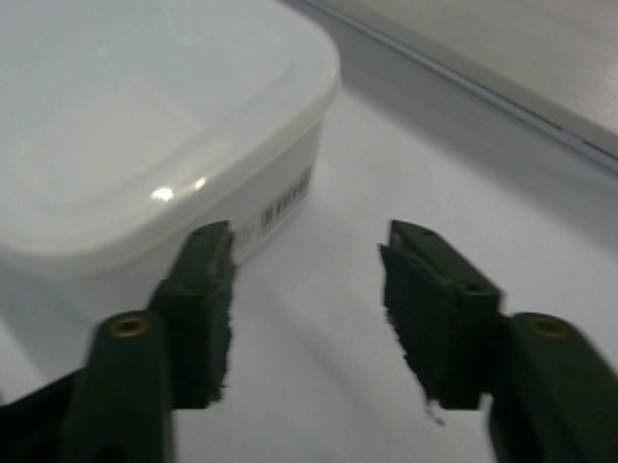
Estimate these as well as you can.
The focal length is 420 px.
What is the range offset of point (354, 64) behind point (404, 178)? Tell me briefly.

That's about 3.8 cm.

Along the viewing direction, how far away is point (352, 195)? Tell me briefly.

Close to 18.2 cm.

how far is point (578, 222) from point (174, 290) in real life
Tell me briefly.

~17.5 cm

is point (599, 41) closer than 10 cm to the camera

No.

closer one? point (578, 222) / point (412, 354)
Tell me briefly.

point (412, 354)

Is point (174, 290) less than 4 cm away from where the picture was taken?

No.

